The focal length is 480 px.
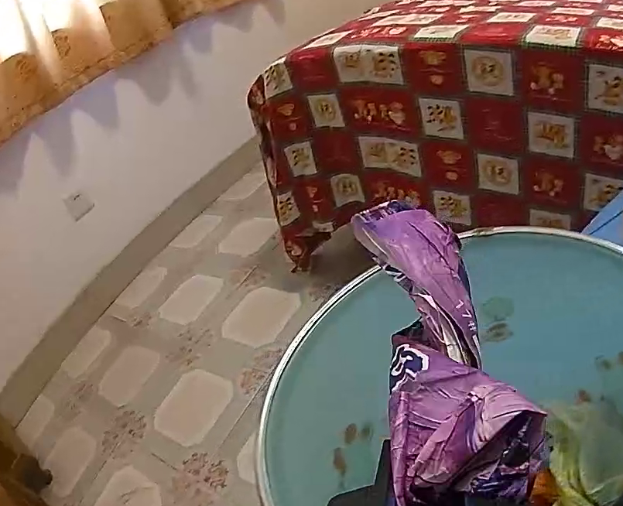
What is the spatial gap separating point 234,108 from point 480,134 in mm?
1396

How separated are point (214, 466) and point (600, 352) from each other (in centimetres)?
86.7

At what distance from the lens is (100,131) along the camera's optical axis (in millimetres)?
1498

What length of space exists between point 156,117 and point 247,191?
1.558ft

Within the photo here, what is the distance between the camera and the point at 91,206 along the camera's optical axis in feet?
4.992

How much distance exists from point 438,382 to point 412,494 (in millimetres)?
29

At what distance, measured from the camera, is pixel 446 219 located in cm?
94.9

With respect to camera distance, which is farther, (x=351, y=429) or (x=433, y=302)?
(x=351, y=429)

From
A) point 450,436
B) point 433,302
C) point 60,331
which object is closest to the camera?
point 450,436

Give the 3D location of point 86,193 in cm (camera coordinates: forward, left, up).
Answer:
(149.6, 77.5, 22.8)

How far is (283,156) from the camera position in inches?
42.29

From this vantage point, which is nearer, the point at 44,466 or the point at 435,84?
the point at 435,84

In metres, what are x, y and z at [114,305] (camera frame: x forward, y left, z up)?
(1.584, 0.706, -0.153)

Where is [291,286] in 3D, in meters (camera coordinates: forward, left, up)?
(1.308, 0.055, -0.090)

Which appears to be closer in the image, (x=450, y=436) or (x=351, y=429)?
(x=450, y=436)

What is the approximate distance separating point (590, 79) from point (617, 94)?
0.047m

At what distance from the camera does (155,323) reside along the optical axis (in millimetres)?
1399

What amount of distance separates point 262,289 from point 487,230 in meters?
1.108

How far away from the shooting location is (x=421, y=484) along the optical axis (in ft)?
0.283

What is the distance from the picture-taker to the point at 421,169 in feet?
2.985

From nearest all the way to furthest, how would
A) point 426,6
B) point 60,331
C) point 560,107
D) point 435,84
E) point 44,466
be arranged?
point 560,107 → point 435,84 → point 426,6 → point 44,466 → point 60,331

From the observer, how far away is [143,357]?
129.5 centimetres

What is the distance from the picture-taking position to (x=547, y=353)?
0.946 feet
